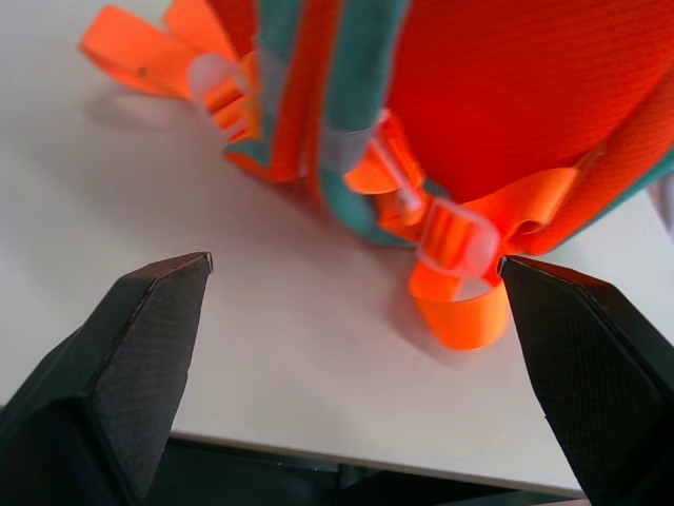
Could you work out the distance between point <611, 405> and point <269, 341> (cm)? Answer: about 12.6 cm
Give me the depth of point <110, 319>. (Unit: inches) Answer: about 2.5 in
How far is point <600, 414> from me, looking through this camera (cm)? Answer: about 6.4 cm
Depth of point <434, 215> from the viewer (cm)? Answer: about 16.9 cm
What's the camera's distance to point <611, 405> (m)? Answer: about 0.062 m
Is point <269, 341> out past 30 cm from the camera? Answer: no
